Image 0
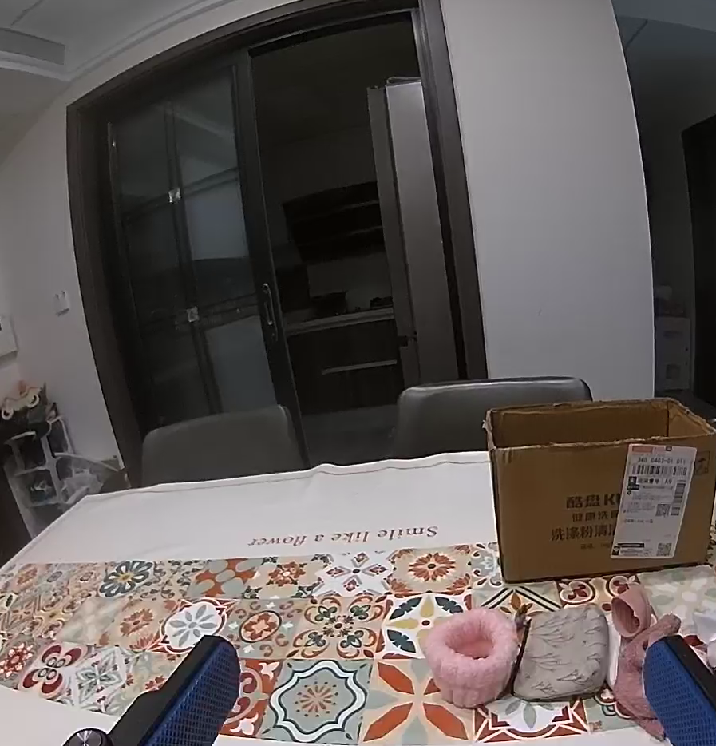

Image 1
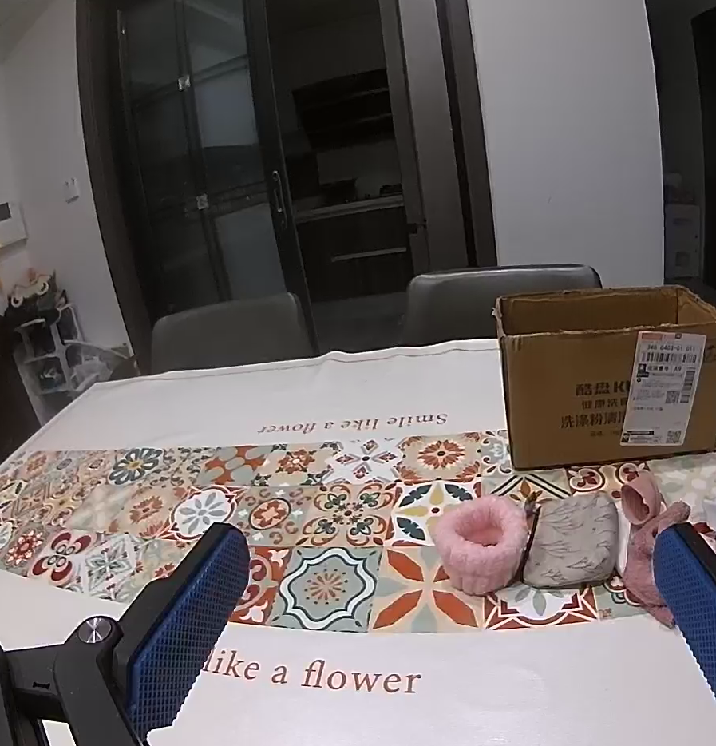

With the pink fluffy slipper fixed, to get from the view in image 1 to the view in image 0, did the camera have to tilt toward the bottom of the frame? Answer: No.
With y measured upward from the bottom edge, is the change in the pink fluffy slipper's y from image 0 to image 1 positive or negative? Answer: Positive.
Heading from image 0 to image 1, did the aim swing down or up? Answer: Down.
